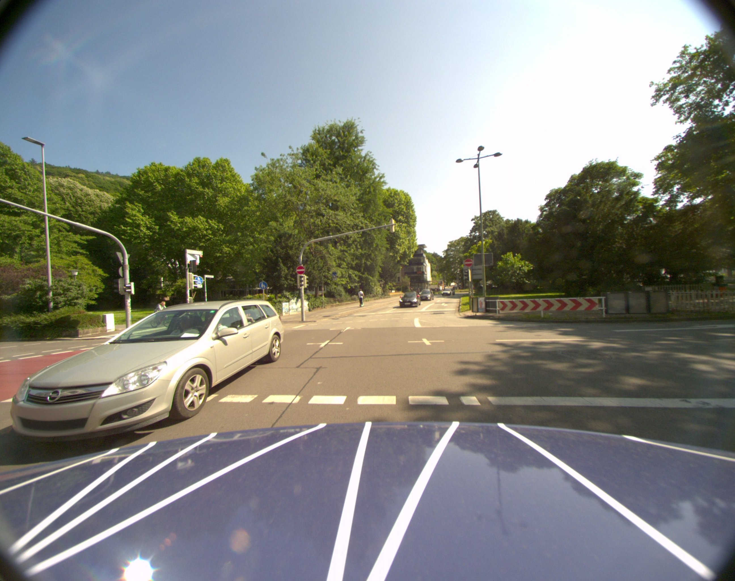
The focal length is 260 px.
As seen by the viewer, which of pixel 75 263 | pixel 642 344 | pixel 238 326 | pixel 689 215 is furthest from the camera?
pixel 75 263

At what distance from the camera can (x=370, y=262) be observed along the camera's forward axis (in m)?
37.1

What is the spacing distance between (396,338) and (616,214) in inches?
805

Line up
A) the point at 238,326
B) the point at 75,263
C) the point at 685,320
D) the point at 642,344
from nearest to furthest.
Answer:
the point at 238,326 < the point at 642,344 < the point at 685,320 < the point at 75,263

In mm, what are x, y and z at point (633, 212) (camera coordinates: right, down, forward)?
(21990, -6700, 21431)

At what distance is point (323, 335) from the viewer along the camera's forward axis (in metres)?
10.9

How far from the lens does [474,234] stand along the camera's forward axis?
63.6 m

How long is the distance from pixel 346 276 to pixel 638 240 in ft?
87.0

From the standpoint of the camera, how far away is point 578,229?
21161 millimetres

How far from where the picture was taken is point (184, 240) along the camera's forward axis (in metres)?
50.8

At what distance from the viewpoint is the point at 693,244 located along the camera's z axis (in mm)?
18517

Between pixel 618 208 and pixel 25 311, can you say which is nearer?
pixel 25 311

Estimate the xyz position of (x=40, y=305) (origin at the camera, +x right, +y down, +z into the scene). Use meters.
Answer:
(-17.90, 0.65, 14.09)

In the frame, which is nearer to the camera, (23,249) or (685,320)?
(685,320)

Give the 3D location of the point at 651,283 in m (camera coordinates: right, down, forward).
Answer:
(20.90, -0.71, 19.09)

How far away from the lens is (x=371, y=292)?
43.3m

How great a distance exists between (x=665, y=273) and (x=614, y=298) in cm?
1339

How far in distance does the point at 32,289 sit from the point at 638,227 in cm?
3834

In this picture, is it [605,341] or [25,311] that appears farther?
[25,311]

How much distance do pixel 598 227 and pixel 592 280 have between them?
4215 mm

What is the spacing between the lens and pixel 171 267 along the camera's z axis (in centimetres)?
5799

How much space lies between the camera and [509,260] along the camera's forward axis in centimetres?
3811

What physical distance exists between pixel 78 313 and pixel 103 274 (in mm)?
14423
